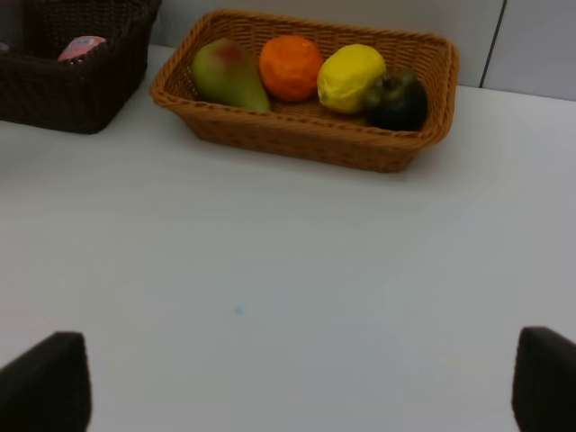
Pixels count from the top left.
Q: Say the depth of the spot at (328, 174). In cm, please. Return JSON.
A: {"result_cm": 55.4}
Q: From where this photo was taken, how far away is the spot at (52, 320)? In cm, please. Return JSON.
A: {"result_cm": 43.2}
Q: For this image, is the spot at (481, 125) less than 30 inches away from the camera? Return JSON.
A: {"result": true}
